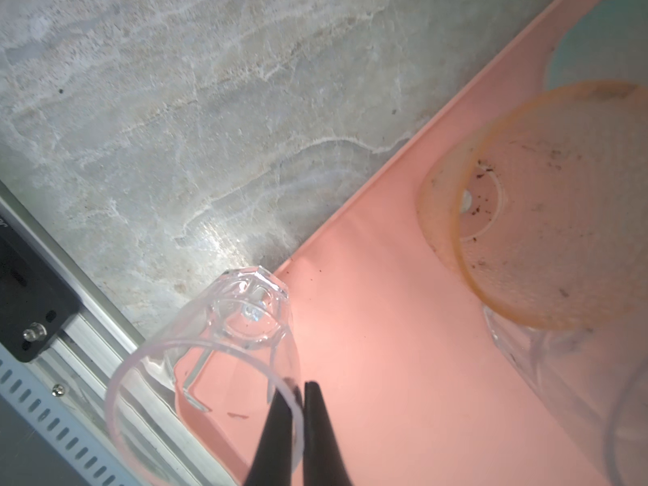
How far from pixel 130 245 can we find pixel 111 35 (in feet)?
0.42

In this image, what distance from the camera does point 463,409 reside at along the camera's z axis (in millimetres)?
197

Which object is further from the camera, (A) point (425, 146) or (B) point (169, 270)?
(B) point (169, 270)

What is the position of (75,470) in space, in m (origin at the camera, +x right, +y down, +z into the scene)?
(-0.218, 0.187, 0.218)

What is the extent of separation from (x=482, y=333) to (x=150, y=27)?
277 mm

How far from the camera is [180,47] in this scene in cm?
16.1

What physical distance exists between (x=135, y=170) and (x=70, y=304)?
111 millimetres

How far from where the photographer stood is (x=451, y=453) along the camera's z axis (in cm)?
20.3

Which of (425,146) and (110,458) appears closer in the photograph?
(425,146)

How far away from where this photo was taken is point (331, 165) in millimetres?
172

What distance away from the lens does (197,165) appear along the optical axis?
173 millimetres

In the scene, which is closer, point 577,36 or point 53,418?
point 577,36

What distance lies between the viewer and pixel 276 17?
0.16m

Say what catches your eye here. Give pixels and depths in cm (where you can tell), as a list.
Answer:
- marble tabletop [139,147]: 17.1 cm
- salmon-pink tray [370,336]: 18.8 cm
- clear tumbler [202,336]
- pinkish-orange tumbler [559,211]

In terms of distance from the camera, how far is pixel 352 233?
176 mm

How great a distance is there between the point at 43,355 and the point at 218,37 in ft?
0.86

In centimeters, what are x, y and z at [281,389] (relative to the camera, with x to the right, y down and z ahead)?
(-1.4, 4.4, 8.7)

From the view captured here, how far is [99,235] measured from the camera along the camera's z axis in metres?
0.18
